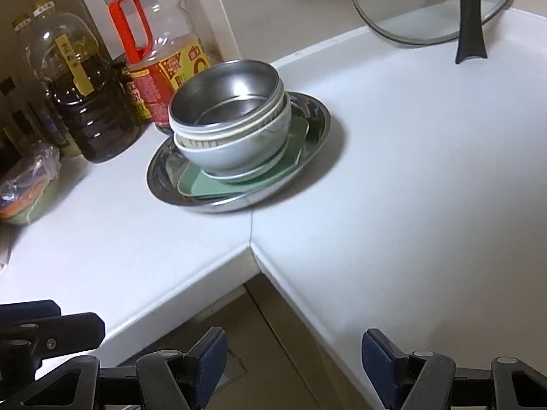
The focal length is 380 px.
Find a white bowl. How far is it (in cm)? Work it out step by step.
Position in the image: (245, 153)
Endpoints: (188, 159), (288, 131)
Size in pixels = sqrt((288 - 188)^2 + (159 - 131)^2) = 104 px
Physical size ≈ 10.3 cm
Depth = focal length * physical size / size in pixels = 380 * 10.3 / 104 = 37.6 cm
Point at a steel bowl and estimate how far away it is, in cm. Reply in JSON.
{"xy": [231, 93], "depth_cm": 39.0}
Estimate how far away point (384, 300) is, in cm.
27.5
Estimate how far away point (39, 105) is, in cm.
54.5
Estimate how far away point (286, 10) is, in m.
0.45
